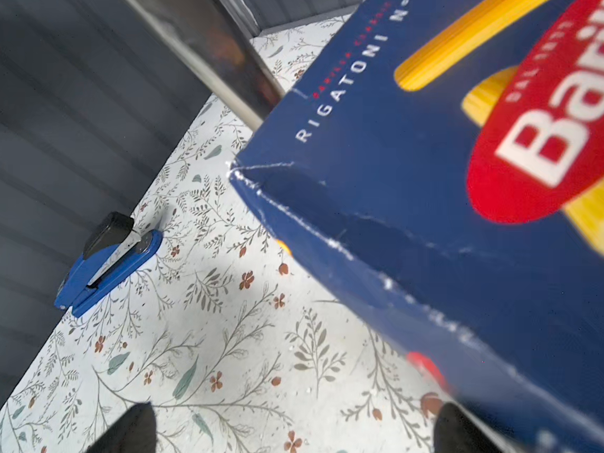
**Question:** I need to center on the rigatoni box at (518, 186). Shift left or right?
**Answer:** The answer is right.

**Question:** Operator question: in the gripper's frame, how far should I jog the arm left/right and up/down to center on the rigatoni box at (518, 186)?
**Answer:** Go 5.0 cm right and 5.9 cm up.

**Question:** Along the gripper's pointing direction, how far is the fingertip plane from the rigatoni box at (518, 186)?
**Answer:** 1.0 cm or so.

